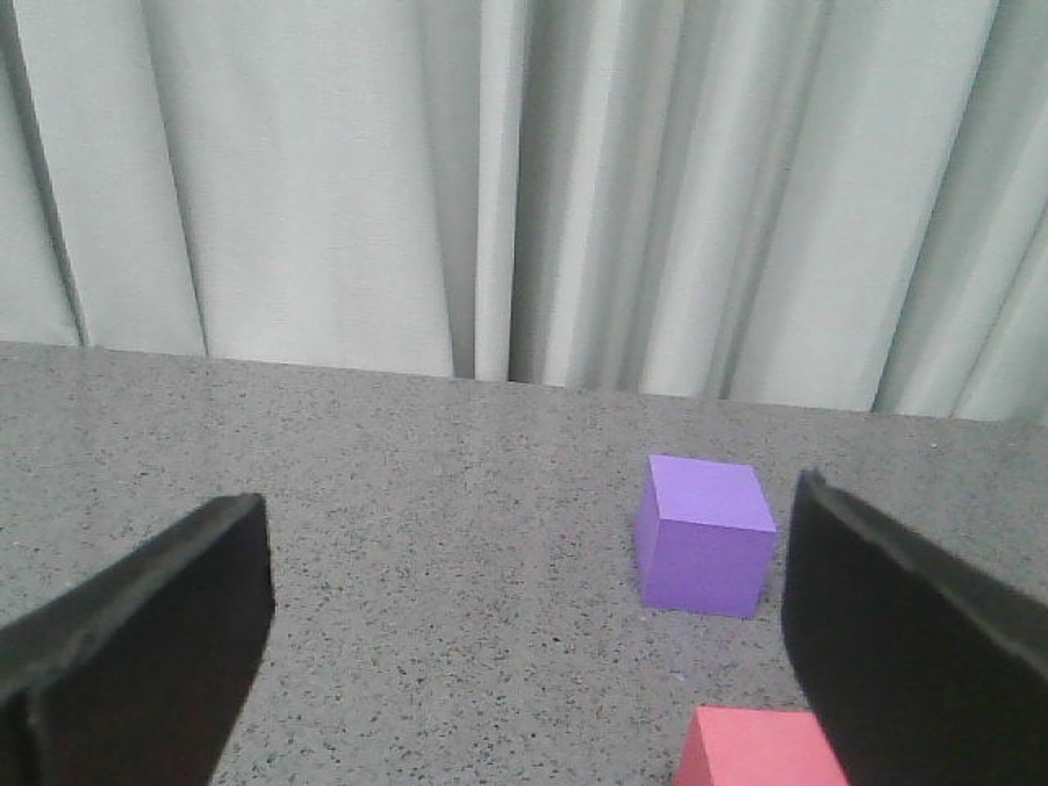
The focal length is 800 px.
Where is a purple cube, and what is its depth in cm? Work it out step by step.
Position in the image: (708, 531)
Opposite edges: (695, 612), (714, 462)
Size in pixels = √((714 − 695)² + (612 − 462)²) = 151 px
Physical size ≈ 8.3 cm
Depth = focal length × physical size ÷ size in pixels = 800 × 8.3 ÷ 151 = 44.0 cm
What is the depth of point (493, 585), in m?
0.445
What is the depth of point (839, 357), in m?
0.655
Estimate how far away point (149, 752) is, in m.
0.073
